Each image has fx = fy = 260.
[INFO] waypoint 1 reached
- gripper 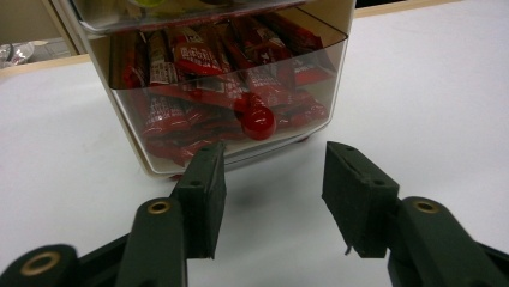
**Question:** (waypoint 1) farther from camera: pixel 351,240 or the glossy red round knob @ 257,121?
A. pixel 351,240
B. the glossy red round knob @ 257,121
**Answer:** B

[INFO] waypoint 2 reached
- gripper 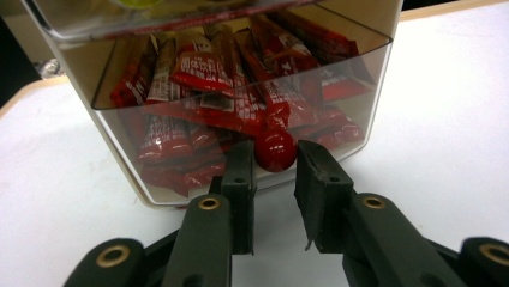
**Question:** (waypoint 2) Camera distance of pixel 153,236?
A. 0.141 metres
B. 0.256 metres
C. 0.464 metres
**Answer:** A

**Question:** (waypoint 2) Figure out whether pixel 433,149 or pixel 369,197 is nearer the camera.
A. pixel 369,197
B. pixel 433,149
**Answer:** A

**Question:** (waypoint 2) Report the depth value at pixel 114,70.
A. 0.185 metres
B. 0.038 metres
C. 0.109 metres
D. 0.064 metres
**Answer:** C

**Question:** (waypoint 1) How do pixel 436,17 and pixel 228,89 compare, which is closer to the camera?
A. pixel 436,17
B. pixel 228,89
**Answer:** B

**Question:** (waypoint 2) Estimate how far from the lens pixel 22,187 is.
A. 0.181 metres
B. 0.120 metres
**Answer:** A

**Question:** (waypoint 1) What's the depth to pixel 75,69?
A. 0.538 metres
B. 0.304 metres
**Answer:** B

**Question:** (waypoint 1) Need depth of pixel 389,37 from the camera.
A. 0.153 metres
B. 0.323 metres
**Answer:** B

